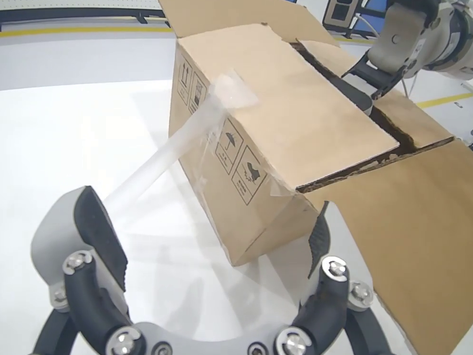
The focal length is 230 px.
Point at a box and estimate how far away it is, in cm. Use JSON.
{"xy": [426, 214], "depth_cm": 16.9}
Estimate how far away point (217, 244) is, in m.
0.30
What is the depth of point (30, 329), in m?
0.21
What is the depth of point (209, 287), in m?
0.27
